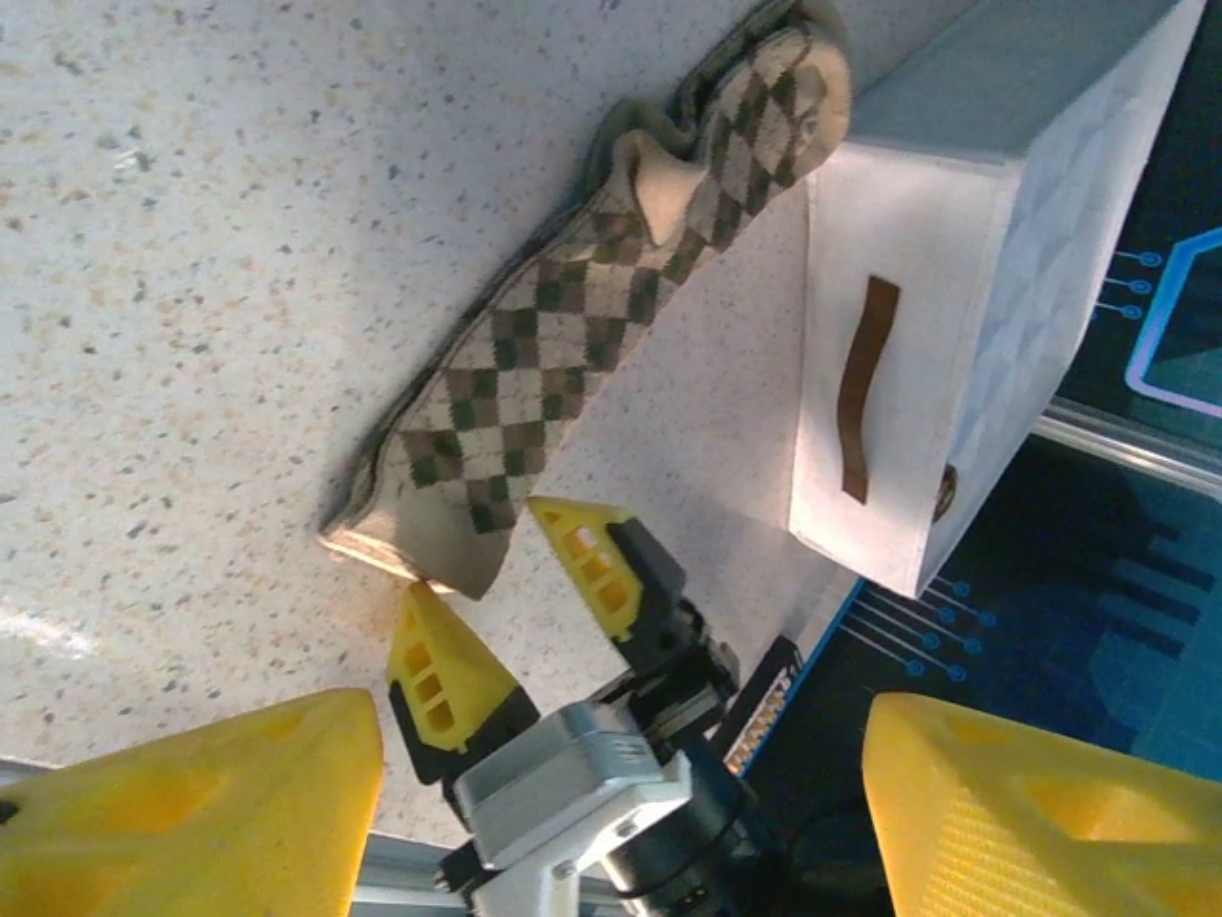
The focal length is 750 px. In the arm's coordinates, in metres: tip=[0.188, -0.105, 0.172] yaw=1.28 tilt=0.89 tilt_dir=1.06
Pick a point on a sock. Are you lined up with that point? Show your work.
Sock: at (575, 327)
Spot straight below the gripper: (109, 342)
Offset right in the image ≈ 0.150 m
Offset up in the image ≈ -0.050 m, ignoring height (the point only appears above the landing spot because of the viewpoint)
Image right, in the arm's axes = (cos(yaw), sin(yaw)) = (cos(1.28), sin(1.28)) = (0.287, 0.958)
Image up, in the arm's axes = (-sin(yaw), cos(yaw)) = (-0.958, 0.287)
Move = offset right * image right + offset up * image up = 0.150 * (0.287, 0.958) + (-0.050) * (-0.958, 0.287) = (0.091, 0.129) m
New position = tip + move = (0.188, -0.105) + (0.091, 0.129) = (0.279, 0.024) m
Length of the move = sqrt(0.091^2 + 0.129^2) = 0.158 m
Lined up (within 0.02 m)? 0.158 >= 0.02, so no
